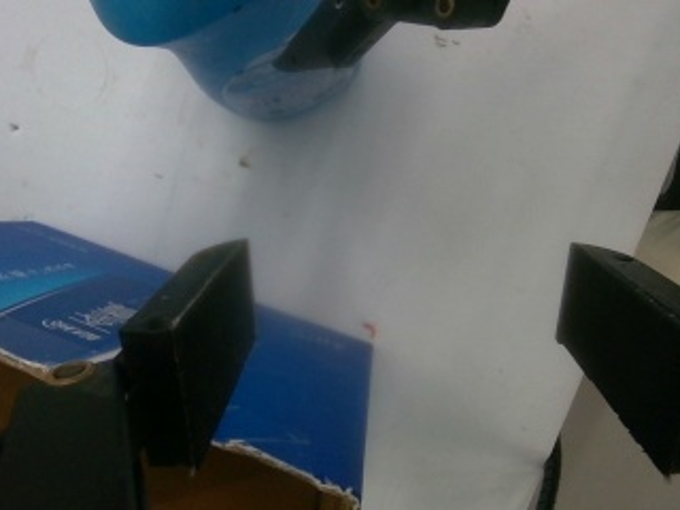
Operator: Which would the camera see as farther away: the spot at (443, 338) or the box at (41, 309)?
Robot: The spot at (443, 338).
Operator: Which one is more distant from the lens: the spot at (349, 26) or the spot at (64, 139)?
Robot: The spot at (64, 139).
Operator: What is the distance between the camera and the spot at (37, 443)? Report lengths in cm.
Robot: 5.6 centimeters.
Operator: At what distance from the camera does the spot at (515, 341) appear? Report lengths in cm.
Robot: 29.9 centimeters.
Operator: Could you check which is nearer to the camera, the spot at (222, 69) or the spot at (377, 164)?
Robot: The spot at (222, 69).
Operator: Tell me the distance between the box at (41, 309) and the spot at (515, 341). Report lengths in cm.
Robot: 26.2 centimeters.
